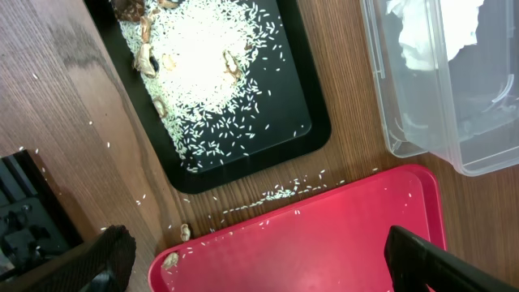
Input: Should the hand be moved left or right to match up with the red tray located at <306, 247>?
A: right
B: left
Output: A
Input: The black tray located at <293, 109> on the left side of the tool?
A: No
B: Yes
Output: A
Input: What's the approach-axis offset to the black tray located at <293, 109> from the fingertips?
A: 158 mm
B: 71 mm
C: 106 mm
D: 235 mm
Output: D
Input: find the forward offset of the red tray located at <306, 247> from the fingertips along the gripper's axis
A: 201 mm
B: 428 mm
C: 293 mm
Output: A
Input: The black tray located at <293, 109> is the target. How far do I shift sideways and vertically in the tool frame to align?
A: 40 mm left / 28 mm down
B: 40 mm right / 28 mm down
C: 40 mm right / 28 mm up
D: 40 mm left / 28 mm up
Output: B
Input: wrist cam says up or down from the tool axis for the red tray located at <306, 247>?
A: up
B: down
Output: B
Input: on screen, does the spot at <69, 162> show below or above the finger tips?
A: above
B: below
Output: A
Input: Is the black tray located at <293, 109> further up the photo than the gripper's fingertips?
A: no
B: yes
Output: B
